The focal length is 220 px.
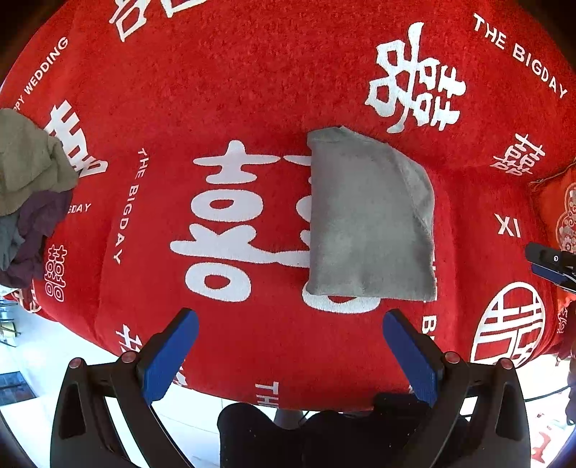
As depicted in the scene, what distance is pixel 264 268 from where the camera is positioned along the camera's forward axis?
347mm

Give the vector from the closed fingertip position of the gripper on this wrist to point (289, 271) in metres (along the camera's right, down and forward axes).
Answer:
(0.000, 0.009, 0.213)

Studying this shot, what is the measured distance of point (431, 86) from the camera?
23.3 centimetres

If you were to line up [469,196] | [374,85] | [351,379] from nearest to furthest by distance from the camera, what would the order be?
1. [374,85]
2. [351,379]
3. [469,196]

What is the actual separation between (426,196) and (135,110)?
561 mm

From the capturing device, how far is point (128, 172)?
0.45 metres

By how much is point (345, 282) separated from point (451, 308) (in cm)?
24.6

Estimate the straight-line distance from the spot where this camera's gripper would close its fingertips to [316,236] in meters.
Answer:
0.18

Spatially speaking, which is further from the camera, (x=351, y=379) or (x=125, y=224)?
(x=125, y=224)

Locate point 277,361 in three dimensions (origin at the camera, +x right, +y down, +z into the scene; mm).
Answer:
(-20, 188, 319)

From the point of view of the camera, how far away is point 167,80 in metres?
0.25

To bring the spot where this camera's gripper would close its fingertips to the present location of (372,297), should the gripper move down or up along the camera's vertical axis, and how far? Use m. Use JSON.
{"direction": "down", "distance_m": 0.041}

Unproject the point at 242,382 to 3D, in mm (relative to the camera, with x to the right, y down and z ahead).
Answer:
(-82, 239, 322)

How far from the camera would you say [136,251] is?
37.9cm

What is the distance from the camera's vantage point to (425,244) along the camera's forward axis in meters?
0.29

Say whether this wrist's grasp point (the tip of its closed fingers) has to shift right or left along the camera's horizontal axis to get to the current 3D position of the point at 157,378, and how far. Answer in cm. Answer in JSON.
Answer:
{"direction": "left", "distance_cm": 5.3}

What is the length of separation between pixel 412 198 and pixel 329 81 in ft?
0.73

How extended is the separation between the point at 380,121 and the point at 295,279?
0.30 m

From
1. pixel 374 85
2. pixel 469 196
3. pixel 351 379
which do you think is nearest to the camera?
pixel 374 85

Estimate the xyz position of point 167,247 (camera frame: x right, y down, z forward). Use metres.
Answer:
(-0.230, 0.007, 0.372)

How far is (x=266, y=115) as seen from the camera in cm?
33.3

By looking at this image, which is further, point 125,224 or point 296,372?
point 125,224

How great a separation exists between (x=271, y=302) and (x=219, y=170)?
270 millimetres

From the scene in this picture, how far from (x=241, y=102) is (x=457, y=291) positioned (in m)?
0.52

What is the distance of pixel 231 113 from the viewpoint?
0.33 metres

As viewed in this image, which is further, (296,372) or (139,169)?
(139,169)

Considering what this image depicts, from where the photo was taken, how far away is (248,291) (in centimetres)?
34.0
